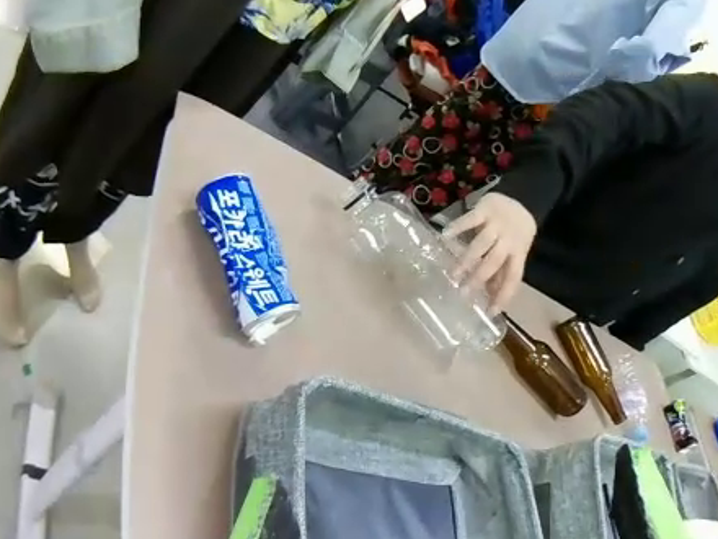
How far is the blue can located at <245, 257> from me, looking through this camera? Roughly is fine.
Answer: 47 centimeters
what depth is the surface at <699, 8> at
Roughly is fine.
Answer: 102 centimeters
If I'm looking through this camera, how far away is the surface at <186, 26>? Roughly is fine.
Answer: 56 centimeters
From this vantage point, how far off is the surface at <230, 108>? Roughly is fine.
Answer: 76 centimeters
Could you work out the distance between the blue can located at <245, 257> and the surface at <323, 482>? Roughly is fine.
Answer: 19 centimeters
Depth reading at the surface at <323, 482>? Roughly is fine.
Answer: 45 centimeters
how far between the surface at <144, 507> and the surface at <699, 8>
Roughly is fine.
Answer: 130 centimeters
